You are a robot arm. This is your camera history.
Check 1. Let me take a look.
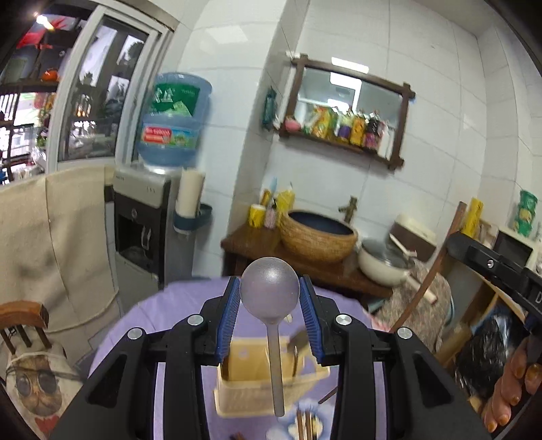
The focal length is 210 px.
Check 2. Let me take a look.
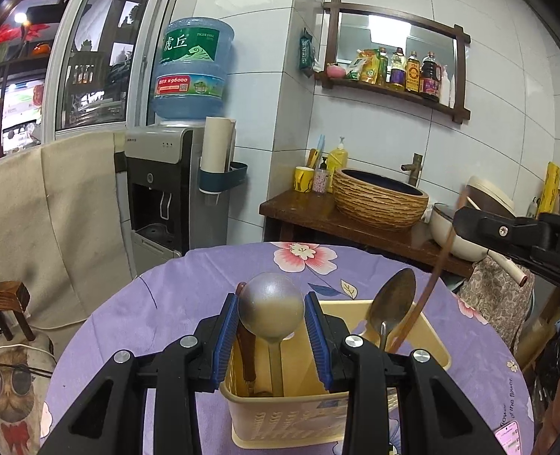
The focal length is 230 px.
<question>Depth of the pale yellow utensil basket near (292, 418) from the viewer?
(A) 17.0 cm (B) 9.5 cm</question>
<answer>(B) 9.5 cm</answer>
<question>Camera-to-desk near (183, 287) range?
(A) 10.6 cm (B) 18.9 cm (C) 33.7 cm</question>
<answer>(C) 33.7 cm</answer>
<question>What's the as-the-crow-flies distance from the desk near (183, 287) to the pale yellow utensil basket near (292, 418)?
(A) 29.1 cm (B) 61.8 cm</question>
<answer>(A) 29.1 cm</answer>
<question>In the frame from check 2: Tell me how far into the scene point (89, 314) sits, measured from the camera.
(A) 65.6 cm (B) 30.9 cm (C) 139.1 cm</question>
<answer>(A) 65.6 cm</answer>
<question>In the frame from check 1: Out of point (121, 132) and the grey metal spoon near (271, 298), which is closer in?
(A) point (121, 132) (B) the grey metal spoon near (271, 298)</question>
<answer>(B) the grey metal spoon near (271, 298)</answer>
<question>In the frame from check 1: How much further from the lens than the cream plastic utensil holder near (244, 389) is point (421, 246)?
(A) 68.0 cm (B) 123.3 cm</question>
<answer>(A) 68.0 cm</answer>
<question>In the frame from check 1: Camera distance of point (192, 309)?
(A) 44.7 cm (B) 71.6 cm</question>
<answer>(A) 44.7 cm</answer>
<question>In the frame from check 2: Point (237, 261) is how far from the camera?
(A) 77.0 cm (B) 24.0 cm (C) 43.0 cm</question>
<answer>(C) 43.0 cm</answer>
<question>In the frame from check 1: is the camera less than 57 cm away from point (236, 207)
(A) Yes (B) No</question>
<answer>(B) No</answer>
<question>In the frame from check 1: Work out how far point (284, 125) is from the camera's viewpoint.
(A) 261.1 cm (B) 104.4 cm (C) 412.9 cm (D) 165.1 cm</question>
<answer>(B) 104.4 cm</answer>
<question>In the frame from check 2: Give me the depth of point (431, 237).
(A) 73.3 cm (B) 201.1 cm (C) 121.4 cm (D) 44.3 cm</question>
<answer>(A) 73.3 cm</answer>
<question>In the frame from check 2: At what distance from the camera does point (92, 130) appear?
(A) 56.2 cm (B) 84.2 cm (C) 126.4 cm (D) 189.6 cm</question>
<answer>(A) 56.2 cm</answer>
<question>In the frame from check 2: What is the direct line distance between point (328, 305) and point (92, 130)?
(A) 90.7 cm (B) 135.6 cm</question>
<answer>(A) 90.7 cm</answer>
